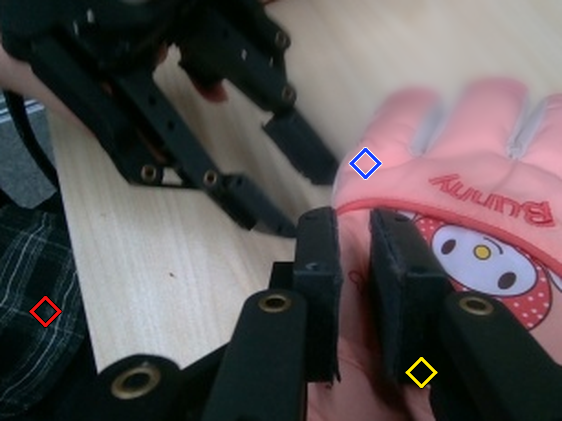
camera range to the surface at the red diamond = 0.28 m
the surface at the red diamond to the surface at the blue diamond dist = 0.25 m
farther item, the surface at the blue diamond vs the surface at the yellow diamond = the surface at the blue diamond
